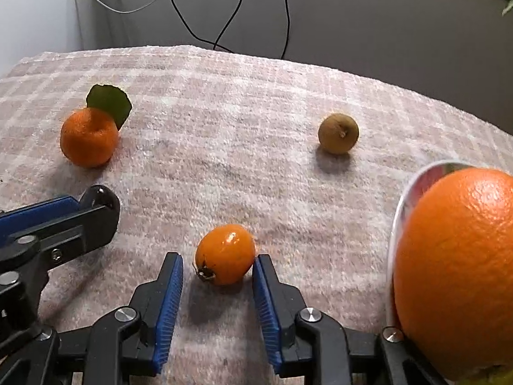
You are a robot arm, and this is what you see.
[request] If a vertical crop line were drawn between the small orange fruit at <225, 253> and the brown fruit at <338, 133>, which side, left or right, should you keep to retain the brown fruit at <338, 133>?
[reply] Right
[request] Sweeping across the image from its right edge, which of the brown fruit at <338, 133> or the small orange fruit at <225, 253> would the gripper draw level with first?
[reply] The brown fruit
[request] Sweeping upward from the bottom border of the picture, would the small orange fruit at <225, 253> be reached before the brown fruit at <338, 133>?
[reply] Yes
